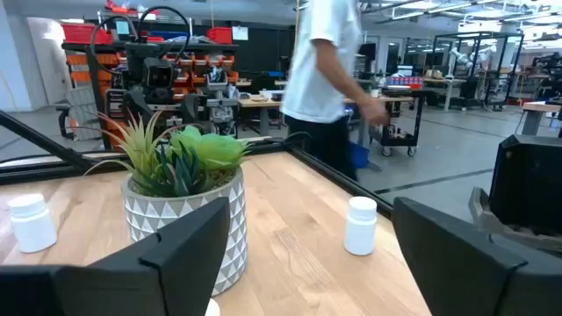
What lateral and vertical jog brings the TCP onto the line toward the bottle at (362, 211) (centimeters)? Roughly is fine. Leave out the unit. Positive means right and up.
[9, -13]
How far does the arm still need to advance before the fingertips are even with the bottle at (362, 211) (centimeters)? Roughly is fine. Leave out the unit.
22
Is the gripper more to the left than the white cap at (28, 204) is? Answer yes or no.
No
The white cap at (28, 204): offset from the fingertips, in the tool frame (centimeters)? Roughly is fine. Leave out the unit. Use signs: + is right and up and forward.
[-34, -13, 22]
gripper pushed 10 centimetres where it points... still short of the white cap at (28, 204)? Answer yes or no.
Yes
